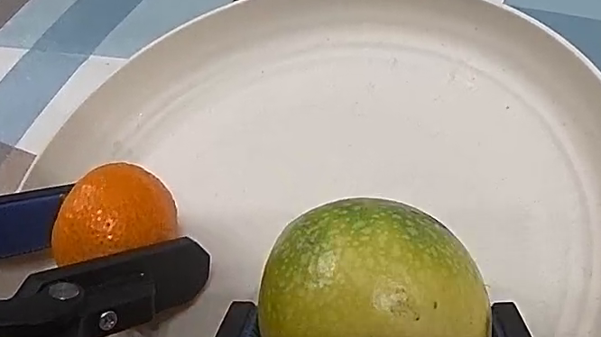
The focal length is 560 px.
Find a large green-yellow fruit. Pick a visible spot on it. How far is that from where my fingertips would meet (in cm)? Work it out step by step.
Where the fingertips would meet: pixel (378, 334), depth ≈ 12.9 cm
Large green-yellow fruit: pixel (374, 305), depth ≈ 10.3 cm
Ahead = object depth - fingertip depth = 10.3 - 12.9 = -2.6 cm
Right of the fingertips ≈ -0.1 cm
Down from the fingertips ≈ -1.3 cm
Distance = √(ahead² + right² + down²) = √((-2.6)² + (-0.1)² + (-1.3)²) = 2.9 cm
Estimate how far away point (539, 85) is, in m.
0.182
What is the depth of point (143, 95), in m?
0.210
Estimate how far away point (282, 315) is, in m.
0.108
